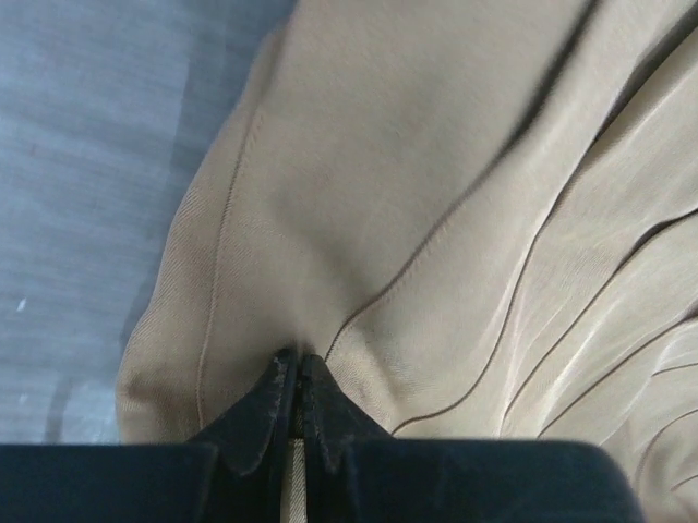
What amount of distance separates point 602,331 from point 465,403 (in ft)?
0.195

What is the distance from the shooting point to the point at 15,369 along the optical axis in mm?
125

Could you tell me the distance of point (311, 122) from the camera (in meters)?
0.114

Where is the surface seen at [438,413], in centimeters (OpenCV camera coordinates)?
(3.3, 5.6, 17.8)

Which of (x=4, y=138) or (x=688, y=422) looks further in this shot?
(x=688, y=422)

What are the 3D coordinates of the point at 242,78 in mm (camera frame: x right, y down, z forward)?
(-25, -42, 108)

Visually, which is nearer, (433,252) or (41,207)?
(41,207)

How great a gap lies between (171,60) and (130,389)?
88 mm

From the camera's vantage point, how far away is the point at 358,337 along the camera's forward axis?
5.76 inches

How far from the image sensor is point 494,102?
130 millimetres

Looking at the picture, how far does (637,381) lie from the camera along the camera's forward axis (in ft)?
0.696

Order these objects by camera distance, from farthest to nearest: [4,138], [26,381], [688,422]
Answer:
[688,422] → [26,381] → [4,138]

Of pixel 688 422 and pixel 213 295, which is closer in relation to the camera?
pixel 213 295

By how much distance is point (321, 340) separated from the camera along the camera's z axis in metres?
0.141

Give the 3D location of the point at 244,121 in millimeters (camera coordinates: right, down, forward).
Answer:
(-25, -34, 111)

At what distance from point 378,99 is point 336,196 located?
0.026 m

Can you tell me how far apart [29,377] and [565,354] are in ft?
0.609

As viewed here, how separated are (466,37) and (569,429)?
0.597 feet

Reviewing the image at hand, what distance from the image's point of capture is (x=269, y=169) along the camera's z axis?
0.116 m

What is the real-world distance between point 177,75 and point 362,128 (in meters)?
0.046

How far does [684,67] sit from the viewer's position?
141 mm

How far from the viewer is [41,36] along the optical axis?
3.63 inches

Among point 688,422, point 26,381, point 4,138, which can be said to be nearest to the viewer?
point 4,138
